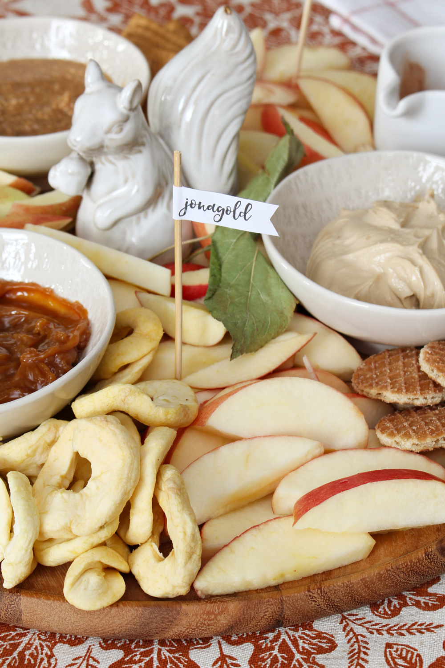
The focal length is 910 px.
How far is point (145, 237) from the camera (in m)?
0.480
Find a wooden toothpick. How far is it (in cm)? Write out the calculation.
Pixel: (177, 277)
Edge pixels: (177, 151), (179, 379)
Span in pixels = sqrt((179 - 177)^2 + (379 - 151)^2) = 228 px
Real span ≈ 10.5 cm
Depth = focal length * real span / span in pixels = 910 * 10.5 / 228 = 41.9 cm
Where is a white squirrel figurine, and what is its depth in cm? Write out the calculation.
Pixel: (146, 153)
Edge pixels: (78, 235), (246, 30)
Span in pixels = sqrt((246 - 78)^2 + (235 - 30)^2) = 265 px
Real span ≈ 13.9 cm
Depth = focal length * real span / span in pixels = 910 * 13.9 / 265 = 47.7 cm
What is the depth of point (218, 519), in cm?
38.4
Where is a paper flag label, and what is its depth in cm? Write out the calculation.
Pixel: (223, 209)
Edge pixels: (173, 200), (270, 221)
Span in pixels = sqrt((270 - 173)^2 + (221 - 200)^2) = 99 px
Real span ≈ 4.4 cm
Depth = focal length * real span / span in pixels = 910 * 4.4 / 99 = 40.4 cm
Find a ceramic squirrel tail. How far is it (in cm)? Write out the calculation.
Pixel: (207, 101)
Edge pixels: (195, 187), (221, 6)
Span in pixels = sqrt((221 - 195)^2 + (187 - 6)^2) = 183 px
Real span ≈ 9.7 cm
Depth = focal length * real span / span in pixels = 910 * 9.7 / 183 = 48.2 cm
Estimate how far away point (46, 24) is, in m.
0.614
